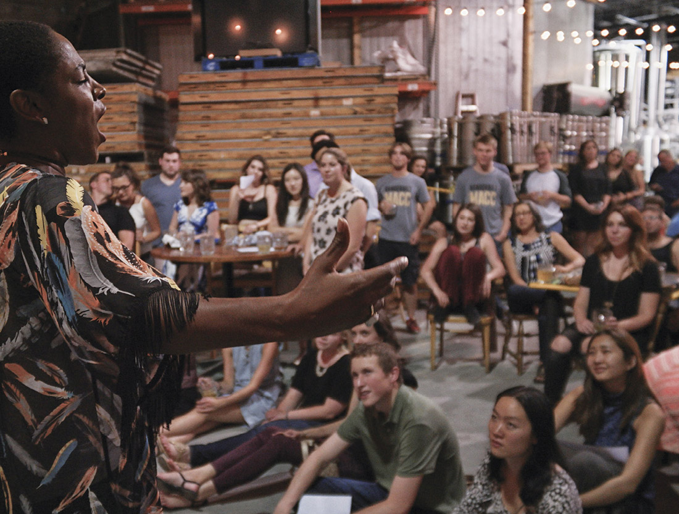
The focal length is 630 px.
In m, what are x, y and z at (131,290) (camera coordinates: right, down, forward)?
(-0.26, 0.04, 0.79)

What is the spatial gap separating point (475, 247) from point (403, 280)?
129 cm

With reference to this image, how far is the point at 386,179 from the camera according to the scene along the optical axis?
644 cm

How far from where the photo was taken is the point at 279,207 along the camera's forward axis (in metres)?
5.72

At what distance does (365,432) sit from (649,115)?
609 inches

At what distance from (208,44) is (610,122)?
22.9 feet

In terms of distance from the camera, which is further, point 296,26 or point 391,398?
point 296,26

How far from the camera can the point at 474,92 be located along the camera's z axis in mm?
11352

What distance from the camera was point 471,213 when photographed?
5.23 m

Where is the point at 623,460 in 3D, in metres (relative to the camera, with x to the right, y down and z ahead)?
(1.23, 0.88, 2.71)

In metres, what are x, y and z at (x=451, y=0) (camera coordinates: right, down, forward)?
(2.02, -4.63, 11.30)

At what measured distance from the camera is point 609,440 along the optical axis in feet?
9.63

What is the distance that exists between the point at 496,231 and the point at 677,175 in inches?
166

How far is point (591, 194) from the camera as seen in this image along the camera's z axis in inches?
286

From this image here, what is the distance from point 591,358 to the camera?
307 centimetres

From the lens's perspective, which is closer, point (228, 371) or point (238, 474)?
point (238, 474)

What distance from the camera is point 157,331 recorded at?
0.79 meters

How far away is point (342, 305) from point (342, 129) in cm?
760

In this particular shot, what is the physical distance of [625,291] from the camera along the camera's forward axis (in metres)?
4.02

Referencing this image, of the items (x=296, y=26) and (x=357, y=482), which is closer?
(x=357, y=482)

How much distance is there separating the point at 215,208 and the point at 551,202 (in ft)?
11.0

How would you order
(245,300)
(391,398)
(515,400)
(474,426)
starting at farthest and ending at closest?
(474,426) → (391,398) → (515,400) → (245,300)

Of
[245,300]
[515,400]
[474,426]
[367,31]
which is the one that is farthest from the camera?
[367,31]
